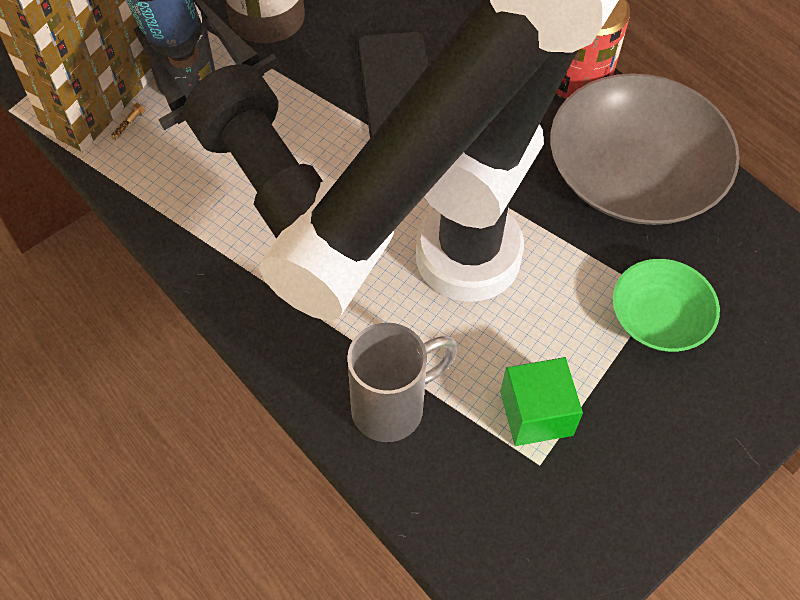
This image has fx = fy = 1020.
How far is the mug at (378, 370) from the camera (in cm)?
86.4
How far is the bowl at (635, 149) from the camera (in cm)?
103.1
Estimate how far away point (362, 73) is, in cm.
113.0
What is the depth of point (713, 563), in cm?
168.8
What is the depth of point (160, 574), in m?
1.667
